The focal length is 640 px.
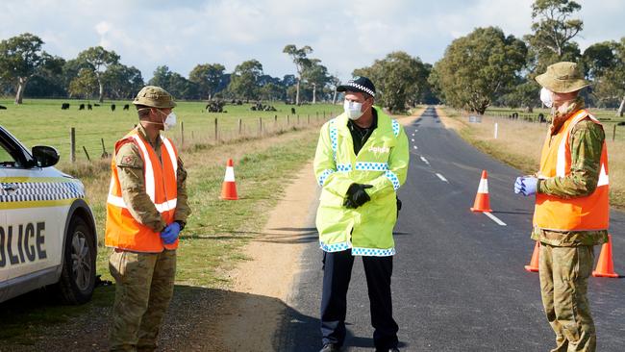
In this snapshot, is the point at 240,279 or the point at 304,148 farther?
the point at 304,148

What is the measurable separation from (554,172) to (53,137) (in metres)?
37.2

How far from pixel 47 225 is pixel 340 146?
243 cm

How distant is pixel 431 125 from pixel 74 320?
5736 centimetres

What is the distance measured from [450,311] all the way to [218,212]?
656cm

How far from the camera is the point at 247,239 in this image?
31.4 ft

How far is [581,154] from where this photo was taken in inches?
162

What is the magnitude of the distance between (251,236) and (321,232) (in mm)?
5396

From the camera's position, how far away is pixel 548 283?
4344 millimetres

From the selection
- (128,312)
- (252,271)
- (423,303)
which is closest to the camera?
(128,312)

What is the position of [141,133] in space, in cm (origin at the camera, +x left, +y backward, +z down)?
(114, -424, -29)

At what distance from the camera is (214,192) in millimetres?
14422

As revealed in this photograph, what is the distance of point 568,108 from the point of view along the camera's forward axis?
4227 mm

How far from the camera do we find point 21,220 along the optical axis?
4.61 m

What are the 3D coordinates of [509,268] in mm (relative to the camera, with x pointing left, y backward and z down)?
(-2502, -8094, 1181)

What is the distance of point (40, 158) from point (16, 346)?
151 cm

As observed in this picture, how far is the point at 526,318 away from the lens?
5945mm

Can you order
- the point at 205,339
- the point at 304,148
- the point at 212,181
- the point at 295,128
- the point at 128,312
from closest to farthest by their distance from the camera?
the point at 128,312, the point at 205,339, the point at 212,181, the point at 304,148, the point at 295,128

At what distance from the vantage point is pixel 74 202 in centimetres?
566

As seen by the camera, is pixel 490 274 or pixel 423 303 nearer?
pixel 423 303

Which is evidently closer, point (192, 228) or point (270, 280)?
point (270, 280)

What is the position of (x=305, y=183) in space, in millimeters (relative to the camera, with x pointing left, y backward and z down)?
(196, -17281, 196)

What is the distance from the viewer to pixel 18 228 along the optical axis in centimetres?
457
